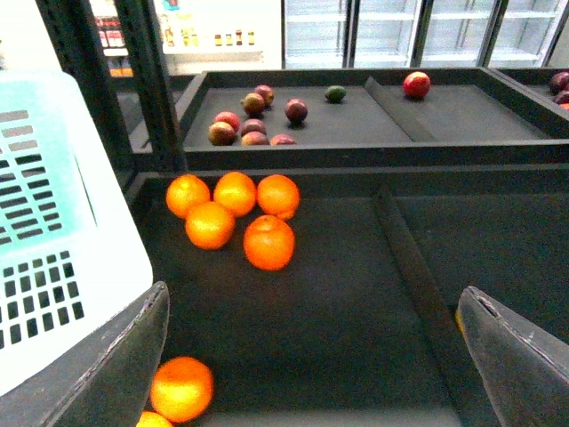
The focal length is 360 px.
The forward distance from the fingertips along the approach axis to the basket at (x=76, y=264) is 249 mm.
